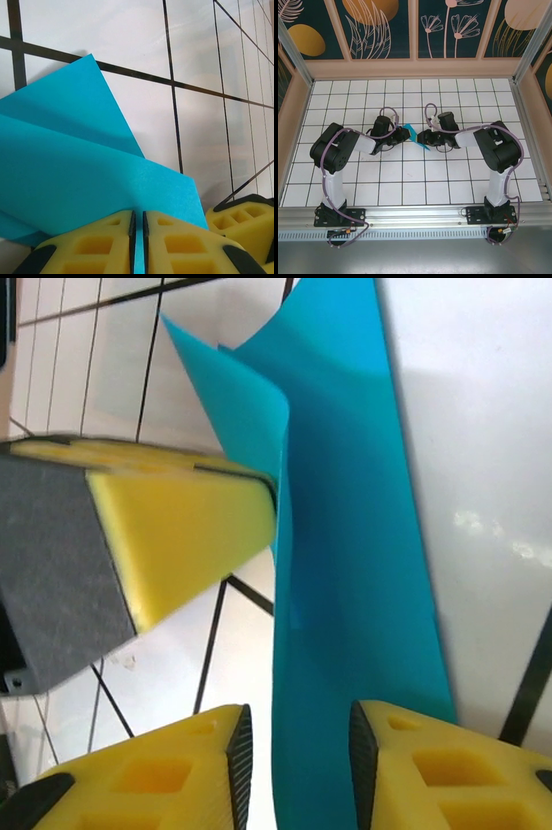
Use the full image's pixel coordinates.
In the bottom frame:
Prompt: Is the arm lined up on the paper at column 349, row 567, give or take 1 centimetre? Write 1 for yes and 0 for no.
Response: 0

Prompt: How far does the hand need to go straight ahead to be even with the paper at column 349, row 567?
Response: Something like 2.9 centimetres.

